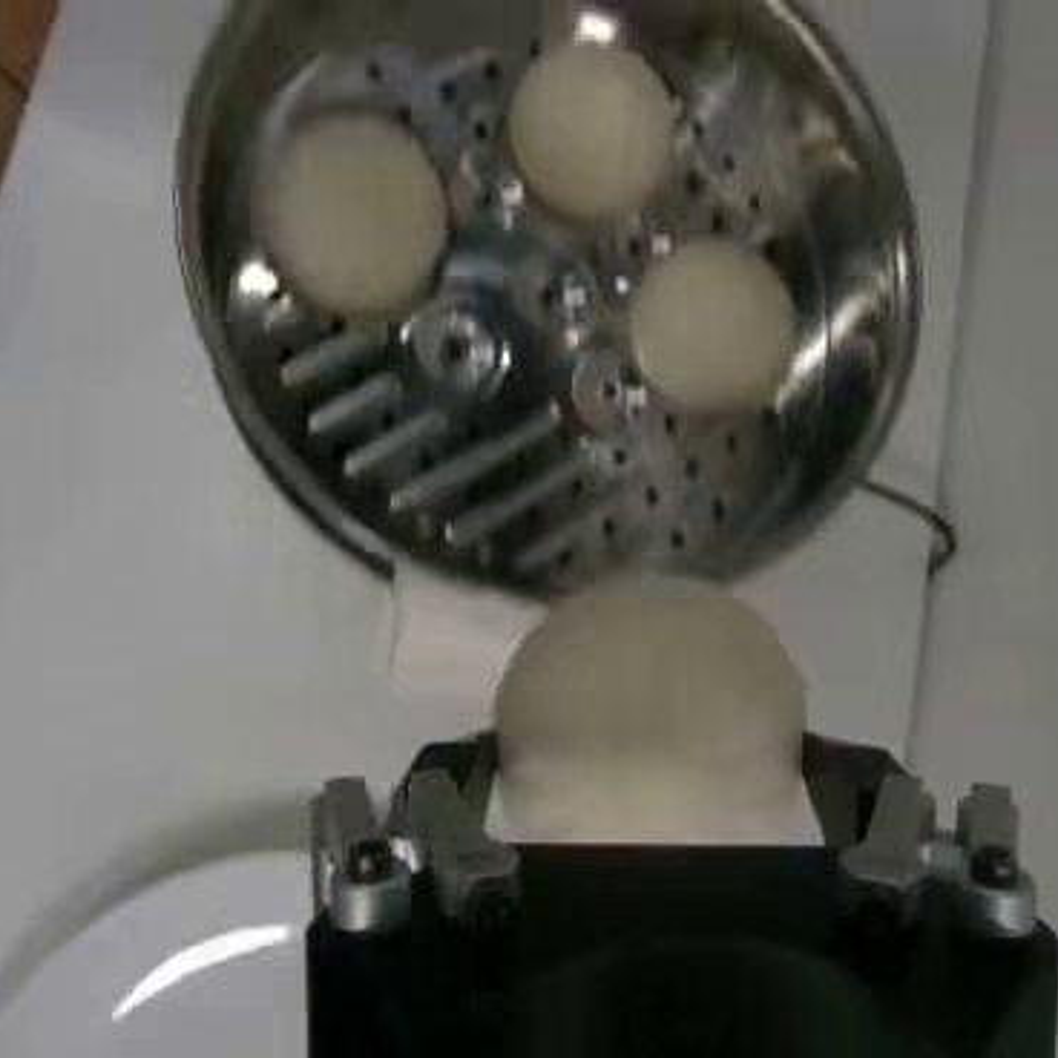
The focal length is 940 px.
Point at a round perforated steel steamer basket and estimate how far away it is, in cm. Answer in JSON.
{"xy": [464, 426], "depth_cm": 41.0}
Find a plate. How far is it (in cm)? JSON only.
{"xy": [176, 978], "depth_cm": 46.9}
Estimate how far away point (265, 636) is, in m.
0.514
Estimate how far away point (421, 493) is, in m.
0.400
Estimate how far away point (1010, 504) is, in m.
0.575
